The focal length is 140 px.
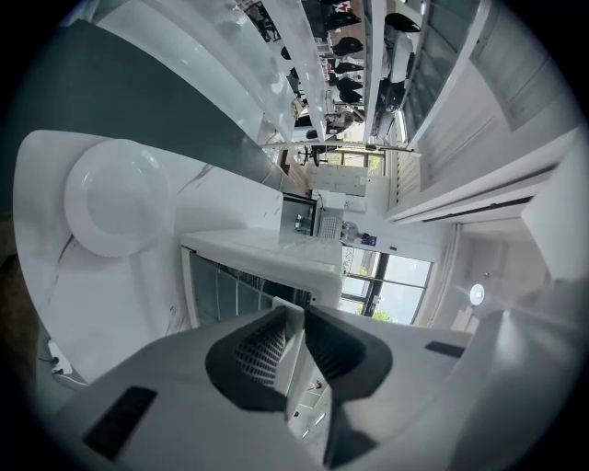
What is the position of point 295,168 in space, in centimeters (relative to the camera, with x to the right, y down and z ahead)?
(8.0, -167.9, 311.9)

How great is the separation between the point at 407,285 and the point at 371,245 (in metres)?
2.062

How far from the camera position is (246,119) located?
1.229 metres

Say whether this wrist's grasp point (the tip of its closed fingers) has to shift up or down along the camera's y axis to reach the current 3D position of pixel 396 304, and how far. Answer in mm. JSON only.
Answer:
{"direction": "down", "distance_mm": 2320}

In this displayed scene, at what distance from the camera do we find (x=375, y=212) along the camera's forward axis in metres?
4.087

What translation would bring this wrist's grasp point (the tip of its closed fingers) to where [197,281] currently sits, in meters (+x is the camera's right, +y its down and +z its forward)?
(-0.176, 0.023, 0.104)

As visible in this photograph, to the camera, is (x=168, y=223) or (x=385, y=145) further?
(x=385, y=145)

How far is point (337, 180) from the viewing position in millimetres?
4158

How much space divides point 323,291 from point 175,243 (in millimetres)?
256

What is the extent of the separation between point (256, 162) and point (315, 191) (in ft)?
10.554

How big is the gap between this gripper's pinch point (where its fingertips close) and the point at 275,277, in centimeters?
4.8

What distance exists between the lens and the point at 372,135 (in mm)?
1046

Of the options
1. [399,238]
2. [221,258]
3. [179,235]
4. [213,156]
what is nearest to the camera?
[221,258]

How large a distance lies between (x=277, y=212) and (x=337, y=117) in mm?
1294

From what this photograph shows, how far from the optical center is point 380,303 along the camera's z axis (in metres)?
4.219

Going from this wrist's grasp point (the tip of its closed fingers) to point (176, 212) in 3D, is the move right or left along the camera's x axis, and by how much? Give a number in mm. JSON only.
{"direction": "left", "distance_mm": 210}

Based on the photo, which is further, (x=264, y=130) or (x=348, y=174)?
(x=348, y=174)

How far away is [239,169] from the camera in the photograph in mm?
1264

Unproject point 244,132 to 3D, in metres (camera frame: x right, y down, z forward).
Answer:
(-0.499, -1.111, 1.194)

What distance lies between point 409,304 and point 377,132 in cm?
561.7

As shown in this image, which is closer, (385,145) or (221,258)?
(221,258)

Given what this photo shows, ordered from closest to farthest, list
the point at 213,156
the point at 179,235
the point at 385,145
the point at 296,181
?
the point at 179,235, the point at 213,156, the point at 385,145, the point at 296,181

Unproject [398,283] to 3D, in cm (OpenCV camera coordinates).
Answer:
(368.8, 156.0, 402.7)

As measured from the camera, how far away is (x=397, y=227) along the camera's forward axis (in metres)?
3.893

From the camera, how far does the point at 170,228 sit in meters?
0.195

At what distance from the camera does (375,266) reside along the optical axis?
168.93 inches

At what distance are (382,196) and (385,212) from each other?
529 mm
